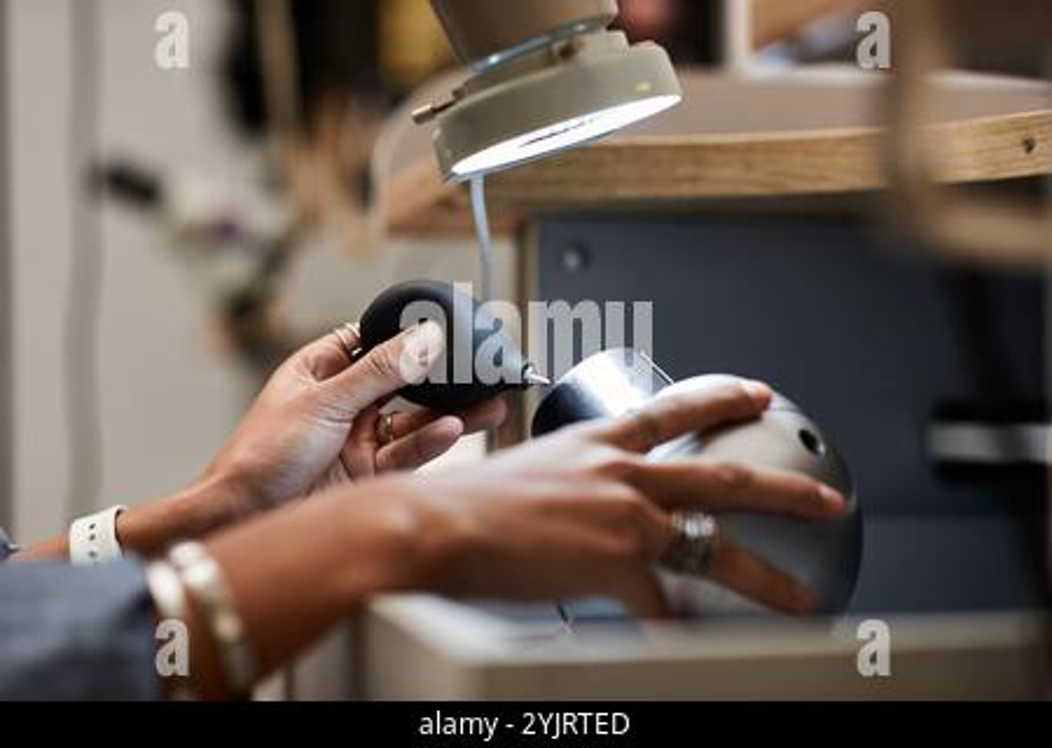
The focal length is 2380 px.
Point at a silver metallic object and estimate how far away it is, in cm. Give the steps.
Pixel: (735, 445)
Endpoints: (578, 365), (856, 573)
Size in pixels = √((856 − 578)² + (573 − 365)²) = 347 px
Actual size ≈ 14.0 cm
Depth = focal length × actual size ÷ size in pixels = 2380 × 14.0 ÷ 347 = 96.0 cm
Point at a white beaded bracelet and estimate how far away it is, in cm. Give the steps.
Pixel: (218, 615)
Endpoints: (185, 543), (248, 695)
Size in pixels = √((248 − 185)² + (695 − 543)²) = 165 px
Actual size ≈ 5.8 cm
Depth = focal length × actual size ÷ size in pixels = 2380 × 5.8 ÷ 165 = 83.7 cm
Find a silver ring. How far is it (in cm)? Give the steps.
Pixel: (690, 543)
Endpoints: (683, 573), (700, 513)
Size in pixels = √((700 − 683)² + (573 − 513)²) = 62 px
Actual size ≈ 2.4 cm
Depth = focal length × actual size ÷ size in pixels = 2380 × 2.4 ÷ 62 = 92.1 cm
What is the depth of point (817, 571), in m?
0.948
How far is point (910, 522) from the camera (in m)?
1.384
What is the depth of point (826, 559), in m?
0.952
